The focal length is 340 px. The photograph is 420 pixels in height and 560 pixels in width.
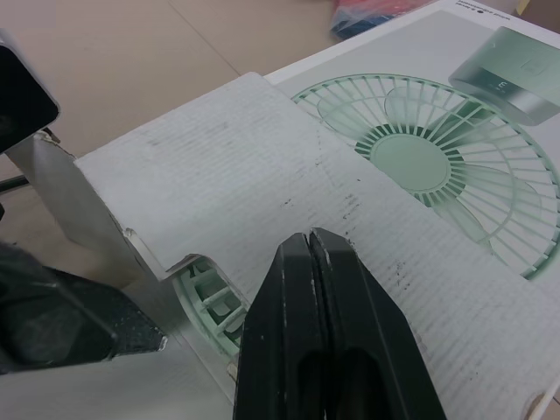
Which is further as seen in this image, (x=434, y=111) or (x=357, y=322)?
(x=434, y=111)

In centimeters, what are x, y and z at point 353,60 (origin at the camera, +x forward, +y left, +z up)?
(16.9, -3.5, 7.6)

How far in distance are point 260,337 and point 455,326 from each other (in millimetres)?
58

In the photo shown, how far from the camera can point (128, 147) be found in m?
0.126

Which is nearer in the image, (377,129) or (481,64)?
(377,129)

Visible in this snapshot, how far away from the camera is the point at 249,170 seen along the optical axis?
0.122 meters

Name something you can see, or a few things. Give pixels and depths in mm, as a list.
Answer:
- fan (208, 302): 108 mm

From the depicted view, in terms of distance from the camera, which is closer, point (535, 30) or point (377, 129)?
point (377, 129)

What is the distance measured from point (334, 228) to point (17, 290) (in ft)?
0.267

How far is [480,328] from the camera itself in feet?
0.302

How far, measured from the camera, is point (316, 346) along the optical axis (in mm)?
59

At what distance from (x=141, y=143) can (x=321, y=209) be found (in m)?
0.071

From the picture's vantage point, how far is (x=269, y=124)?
0.136m

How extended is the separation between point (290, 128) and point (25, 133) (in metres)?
0.095

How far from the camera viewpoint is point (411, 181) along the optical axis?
0.407 ft

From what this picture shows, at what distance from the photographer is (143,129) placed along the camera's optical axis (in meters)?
0.131

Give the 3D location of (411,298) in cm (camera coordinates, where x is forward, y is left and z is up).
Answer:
(9.6, -3.6, -2.3)

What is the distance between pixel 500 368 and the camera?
0.284 feet
